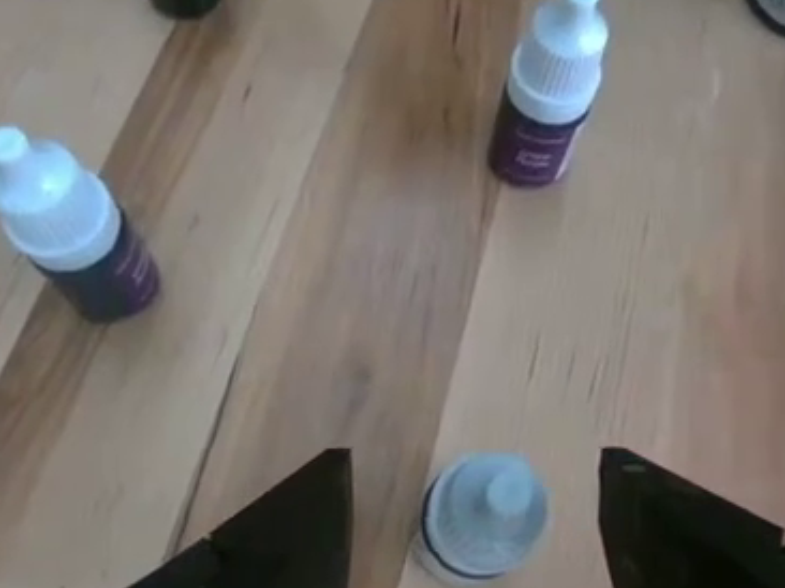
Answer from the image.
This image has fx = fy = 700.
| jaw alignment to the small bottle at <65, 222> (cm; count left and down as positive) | [7, -4] |
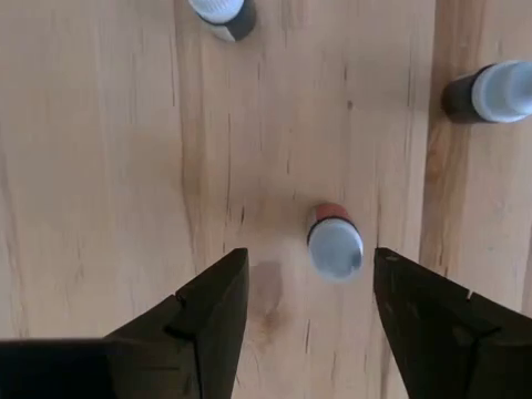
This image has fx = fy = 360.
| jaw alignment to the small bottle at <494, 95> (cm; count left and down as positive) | [-5, -5] |
